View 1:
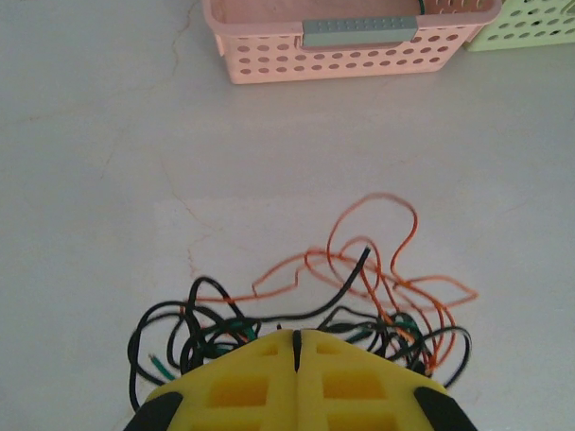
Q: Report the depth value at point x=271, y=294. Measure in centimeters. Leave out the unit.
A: 28.9
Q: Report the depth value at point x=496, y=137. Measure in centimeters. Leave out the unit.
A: 32.4
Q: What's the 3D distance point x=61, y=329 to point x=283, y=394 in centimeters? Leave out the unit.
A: 27.8
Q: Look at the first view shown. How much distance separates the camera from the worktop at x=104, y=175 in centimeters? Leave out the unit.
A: 30.4
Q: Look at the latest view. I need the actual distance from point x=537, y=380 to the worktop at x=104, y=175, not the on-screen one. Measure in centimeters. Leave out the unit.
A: 37.9
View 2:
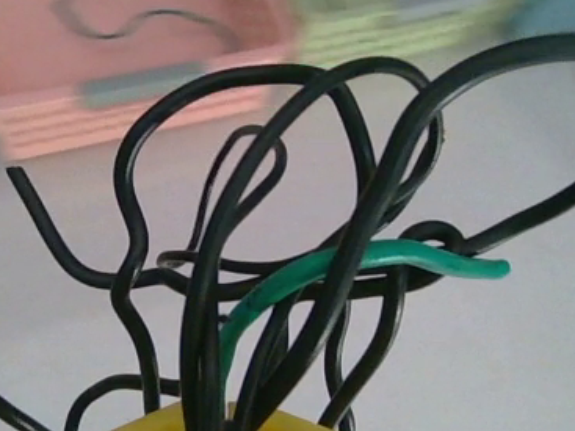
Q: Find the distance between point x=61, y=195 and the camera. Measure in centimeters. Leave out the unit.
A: 40.7
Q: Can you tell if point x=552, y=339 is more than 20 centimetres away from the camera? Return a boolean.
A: true
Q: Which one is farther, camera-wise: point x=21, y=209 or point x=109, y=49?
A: point x=109, y=49
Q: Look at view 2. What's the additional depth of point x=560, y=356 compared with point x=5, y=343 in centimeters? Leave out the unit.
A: 7.1
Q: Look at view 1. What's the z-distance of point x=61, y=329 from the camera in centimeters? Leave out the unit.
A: 27.9
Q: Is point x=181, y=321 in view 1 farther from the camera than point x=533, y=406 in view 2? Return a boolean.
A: false
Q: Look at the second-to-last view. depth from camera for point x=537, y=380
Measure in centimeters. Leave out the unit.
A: 28.2
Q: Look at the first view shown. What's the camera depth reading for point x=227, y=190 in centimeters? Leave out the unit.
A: 30.5
